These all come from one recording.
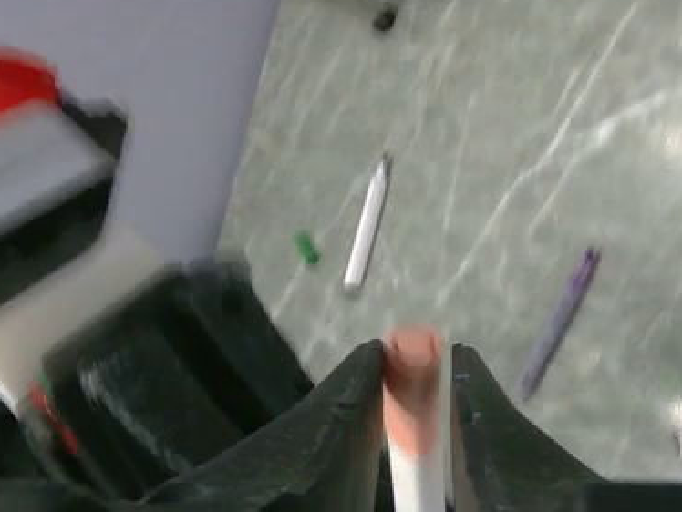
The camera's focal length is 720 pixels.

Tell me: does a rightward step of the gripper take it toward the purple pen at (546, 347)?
Yep.
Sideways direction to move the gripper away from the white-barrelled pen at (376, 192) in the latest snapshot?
Right.
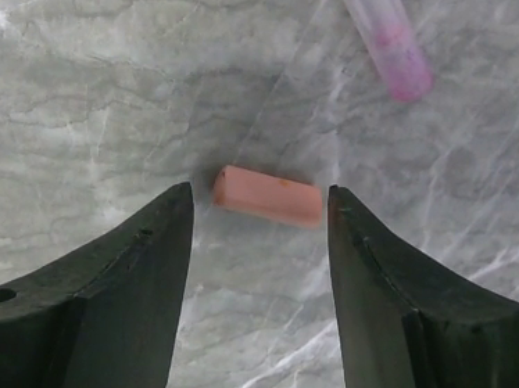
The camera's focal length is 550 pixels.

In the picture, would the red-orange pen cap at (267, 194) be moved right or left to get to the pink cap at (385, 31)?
Right.
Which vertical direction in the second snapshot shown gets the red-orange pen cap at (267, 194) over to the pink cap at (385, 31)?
Up.
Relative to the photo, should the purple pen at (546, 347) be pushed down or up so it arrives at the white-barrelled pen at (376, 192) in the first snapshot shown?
Up.
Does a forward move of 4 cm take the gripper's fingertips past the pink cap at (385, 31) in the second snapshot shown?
Yep.
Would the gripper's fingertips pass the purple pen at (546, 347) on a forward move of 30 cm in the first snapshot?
Yep.
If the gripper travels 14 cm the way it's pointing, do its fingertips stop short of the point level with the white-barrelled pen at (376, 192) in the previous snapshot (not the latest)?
Yep.
